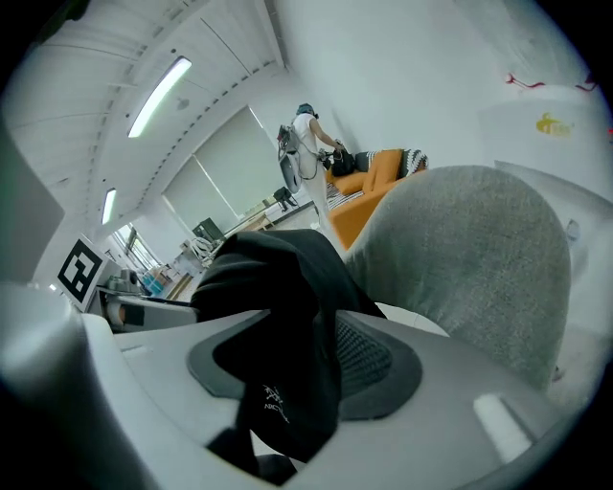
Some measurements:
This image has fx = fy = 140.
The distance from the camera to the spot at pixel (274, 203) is 10.5 ft.
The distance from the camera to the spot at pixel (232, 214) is 11.5 ft.
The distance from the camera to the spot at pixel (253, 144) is 8.7 ft.
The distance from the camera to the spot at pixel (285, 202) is 9.8 ft.
